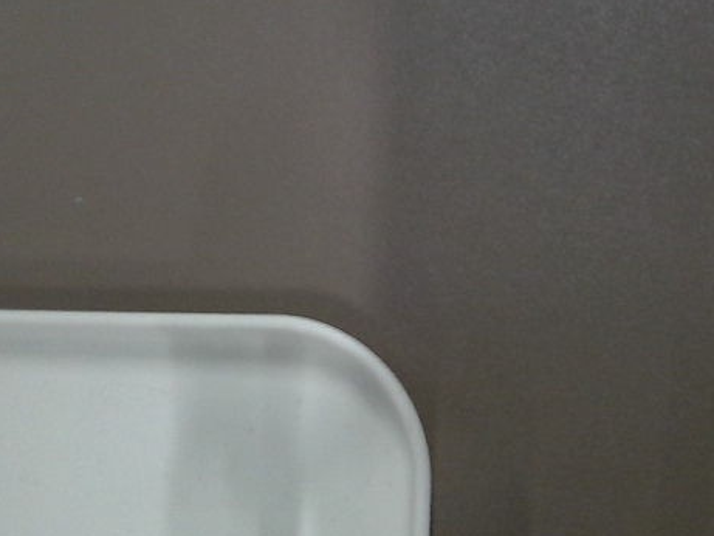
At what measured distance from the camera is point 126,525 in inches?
6.98

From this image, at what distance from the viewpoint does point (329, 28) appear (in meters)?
0.175

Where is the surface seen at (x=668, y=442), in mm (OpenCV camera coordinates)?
(66, 37, 147)

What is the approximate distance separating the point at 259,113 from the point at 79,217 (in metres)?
0.054

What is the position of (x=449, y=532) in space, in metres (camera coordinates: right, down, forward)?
(0.021, 0.059, 0.157)

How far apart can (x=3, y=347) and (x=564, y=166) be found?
0.482ft

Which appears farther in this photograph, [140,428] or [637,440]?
[140,428]

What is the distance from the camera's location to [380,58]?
0.171 m

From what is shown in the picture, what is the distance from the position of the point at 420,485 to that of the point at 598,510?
3.9 cm

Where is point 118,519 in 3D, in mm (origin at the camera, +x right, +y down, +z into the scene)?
(-59, 62, 178)

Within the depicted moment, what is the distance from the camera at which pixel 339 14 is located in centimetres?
17.4

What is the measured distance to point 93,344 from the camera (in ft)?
0.595

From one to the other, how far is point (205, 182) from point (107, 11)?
2.09 inches

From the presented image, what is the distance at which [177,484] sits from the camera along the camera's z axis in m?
0.174

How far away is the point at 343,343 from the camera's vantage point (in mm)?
162

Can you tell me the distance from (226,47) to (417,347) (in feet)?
0.288

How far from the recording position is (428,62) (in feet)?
0.551

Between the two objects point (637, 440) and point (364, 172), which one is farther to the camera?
point (364, 172)

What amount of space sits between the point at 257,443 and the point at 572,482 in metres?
0.073

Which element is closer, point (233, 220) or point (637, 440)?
point (637, 440)

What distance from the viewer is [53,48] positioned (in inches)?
7.66
